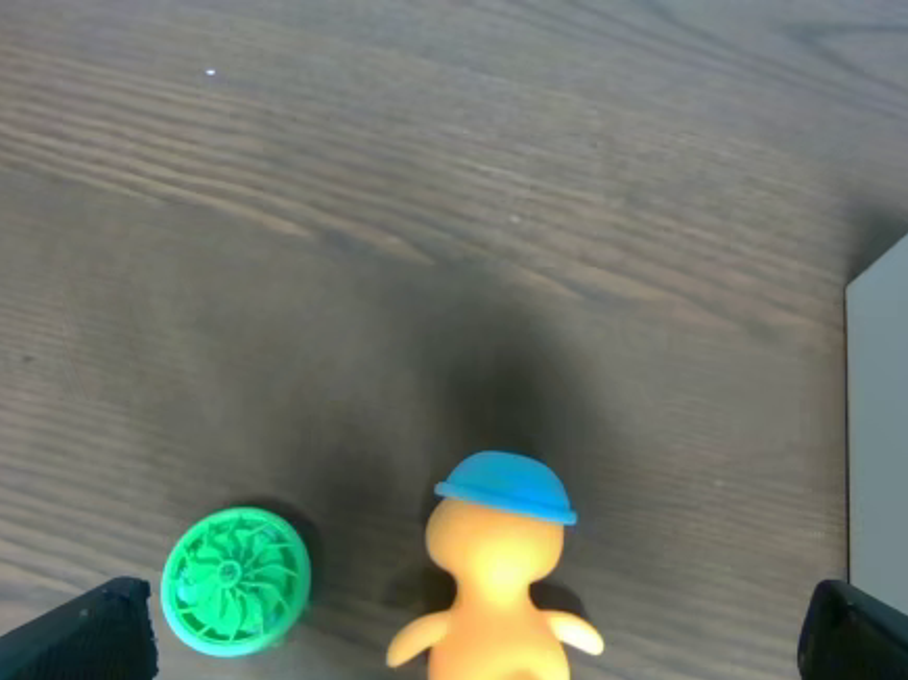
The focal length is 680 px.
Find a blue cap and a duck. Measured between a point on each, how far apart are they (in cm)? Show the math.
Blue cap: pixel (502, 480), depth ≈ 24.8 cm
Duck: pixel (497, 666), depth ≈ 22.0 cm
Gap in the image plane ≈ 5.7 cm
Depth gap = 24.8 − 22.0 = 2.8 cm
Straight-line distance = √(gap in the image plane² + depth gap²) = √(5.7² + 2.8²) = 6.4 cm
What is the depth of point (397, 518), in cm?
28.4
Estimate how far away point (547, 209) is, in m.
0.362
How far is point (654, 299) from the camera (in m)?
0.346
